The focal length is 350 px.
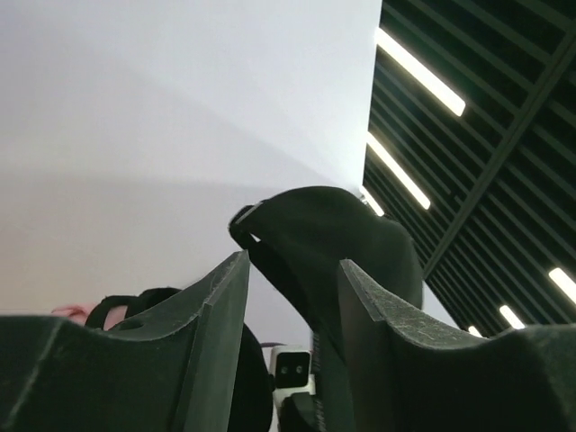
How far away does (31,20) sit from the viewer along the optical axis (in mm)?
371

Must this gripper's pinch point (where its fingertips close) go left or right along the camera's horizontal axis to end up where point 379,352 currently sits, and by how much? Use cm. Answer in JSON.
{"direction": "right", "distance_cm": 2.0}

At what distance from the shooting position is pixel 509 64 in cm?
165.3

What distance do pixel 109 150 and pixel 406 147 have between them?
103.32 inches

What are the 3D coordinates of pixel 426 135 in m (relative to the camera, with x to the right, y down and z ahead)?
(0.966, -0.610, 2.548)

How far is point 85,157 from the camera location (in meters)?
0.531

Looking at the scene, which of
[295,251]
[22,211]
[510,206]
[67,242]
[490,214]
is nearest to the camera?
[295,251]

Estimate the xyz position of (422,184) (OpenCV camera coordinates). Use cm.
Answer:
(105.8, -28.9, 287.7)

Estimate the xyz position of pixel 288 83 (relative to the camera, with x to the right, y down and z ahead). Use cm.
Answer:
(-0.9, -24.1, 62.1)

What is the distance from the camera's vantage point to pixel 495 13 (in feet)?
5.378

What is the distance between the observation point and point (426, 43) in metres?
2.077

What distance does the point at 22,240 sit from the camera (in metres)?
0.591

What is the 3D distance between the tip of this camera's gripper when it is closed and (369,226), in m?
0.126

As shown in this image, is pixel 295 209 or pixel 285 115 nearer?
pixel 295 209

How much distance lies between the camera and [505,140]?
184.3 centimetres

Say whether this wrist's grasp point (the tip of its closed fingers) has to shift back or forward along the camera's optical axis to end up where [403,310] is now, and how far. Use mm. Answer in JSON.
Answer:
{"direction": "back", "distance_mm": 59}

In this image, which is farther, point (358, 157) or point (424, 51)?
point (424, 51)

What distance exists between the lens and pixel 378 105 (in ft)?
9.523

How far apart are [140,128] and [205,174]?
17.5cm

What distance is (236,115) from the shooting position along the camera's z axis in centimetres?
61.9

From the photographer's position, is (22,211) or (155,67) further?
(22,211)

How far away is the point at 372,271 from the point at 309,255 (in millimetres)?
48

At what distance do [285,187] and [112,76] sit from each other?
48.7cm

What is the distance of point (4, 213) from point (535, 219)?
2296 mm

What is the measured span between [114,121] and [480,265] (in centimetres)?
280.1

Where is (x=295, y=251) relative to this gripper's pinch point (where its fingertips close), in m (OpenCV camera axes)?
(0.002, 0.003, 0.086)

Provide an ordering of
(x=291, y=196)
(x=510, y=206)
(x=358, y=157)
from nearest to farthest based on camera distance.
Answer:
1. (x=291, y=196)
2. (x=358, y=157)
3. (x=510, y=206)
